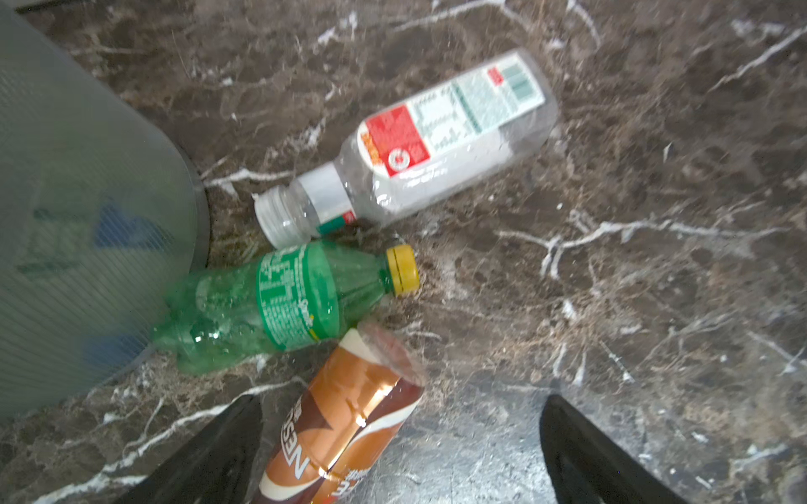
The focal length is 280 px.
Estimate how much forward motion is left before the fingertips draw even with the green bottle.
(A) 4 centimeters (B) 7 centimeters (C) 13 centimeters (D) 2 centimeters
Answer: (B)
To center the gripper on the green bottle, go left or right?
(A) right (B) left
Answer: (B)
